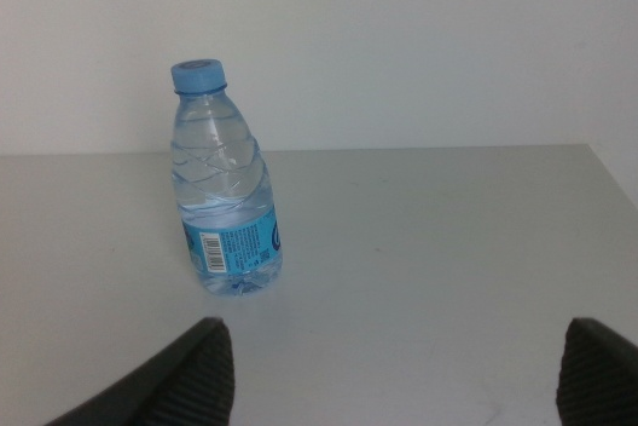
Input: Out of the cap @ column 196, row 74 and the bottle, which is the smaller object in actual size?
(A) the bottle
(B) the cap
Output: (B)
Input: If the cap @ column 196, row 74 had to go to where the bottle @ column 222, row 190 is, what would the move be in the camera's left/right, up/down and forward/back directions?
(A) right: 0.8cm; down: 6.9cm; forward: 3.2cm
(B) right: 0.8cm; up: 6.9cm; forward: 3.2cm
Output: (A)
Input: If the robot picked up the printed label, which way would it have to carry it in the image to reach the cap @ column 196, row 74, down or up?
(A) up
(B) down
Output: (A)
